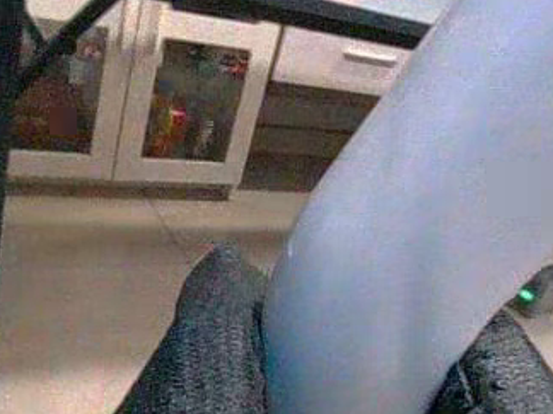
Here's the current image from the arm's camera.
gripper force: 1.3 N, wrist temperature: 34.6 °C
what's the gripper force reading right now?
1.3 N
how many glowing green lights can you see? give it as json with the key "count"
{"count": 1}
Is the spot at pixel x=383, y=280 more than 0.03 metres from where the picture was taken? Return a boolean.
true
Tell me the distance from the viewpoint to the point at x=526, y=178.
approx. 0.062 metres
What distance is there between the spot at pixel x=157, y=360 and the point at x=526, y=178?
approx. 0.040 metres
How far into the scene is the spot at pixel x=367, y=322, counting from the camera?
approx. 0.067 metres
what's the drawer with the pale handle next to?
it's next to a cabinet door with a glass panel.
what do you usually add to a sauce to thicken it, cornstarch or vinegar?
cornstarch
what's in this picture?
a blurry, tilted view of a tiled floor and pale cabinets with glass doors, with a big smooth pale curved object and dark textured shapes up close.
